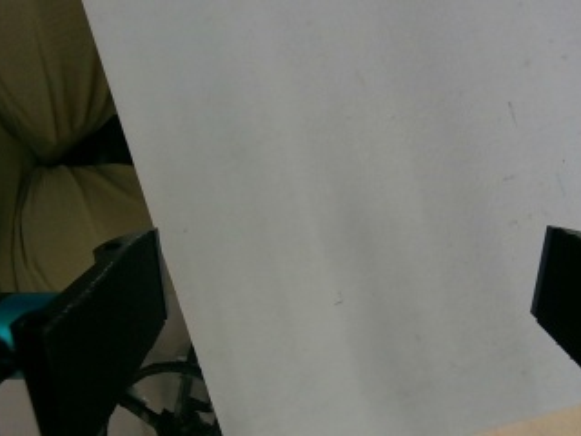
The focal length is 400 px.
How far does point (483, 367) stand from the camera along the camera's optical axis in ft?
0.79

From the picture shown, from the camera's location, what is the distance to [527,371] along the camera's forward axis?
238mm

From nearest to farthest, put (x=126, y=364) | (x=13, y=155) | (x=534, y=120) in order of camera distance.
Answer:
(x=126, y=364) → (x=534, y=120) → (x=13, y=155)

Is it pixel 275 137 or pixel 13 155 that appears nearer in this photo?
pixel 275 137

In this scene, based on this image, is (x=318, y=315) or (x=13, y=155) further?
(x=13, y=155)

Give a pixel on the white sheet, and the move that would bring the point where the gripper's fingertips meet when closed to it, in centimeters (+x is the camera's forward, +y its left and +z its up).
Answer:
[376, 137], offset (13.5, -4.1, 5.7)

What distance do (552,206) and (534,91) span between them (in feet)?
0.23

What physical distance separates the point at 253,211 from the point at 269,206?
0.01 metres

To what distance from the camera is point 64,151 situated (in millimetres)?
492

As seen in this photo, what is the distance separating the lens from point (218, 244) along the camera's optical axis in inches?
10.23

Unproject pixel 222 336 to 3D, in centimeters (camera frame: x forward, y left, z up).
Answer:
(26.0, 4.4, -7.8)

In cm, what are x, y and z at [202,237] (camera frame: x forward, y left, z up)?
(26.1, 5.7, -1.2)

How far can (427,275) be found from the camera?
0.24 m

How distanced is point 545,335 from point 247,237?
0.20 meters

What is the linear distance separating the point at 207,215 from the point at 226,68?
0.10 m

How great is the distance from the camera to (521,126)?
236mm

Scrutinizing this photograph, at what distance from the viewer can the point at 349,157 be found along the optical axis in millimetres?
249

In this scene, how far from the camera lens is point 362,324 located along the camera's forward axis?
249mm
